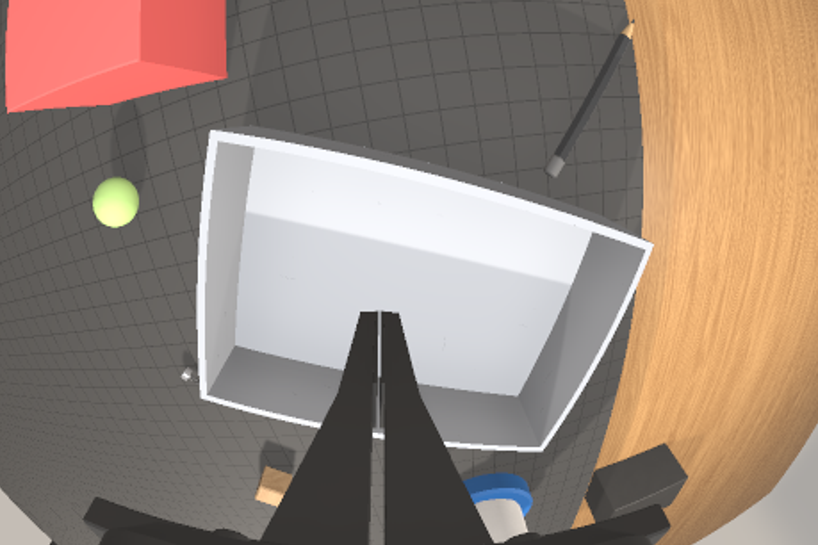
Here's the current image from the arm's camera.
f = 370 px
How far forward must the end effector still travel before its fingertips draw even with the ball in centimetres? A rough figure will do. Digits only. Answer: 7
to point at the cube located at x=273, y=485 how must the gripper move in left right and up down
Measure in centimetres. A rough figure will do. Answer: left: 9 / down: 20
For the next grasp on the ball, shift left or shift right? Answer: left
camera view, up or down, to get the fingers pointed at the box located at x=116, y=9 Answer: up
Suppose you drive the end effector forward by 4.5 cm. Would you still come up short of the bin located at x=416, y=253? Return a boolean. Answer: True
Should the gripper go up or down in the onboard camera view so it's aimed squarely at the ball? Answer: up
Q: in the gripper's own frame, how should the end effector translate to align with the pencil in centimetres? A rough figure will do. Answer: right: 11 / up: 8
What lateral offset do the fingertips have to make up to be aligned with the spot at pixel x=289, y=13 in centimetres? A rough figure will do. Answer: left: 5
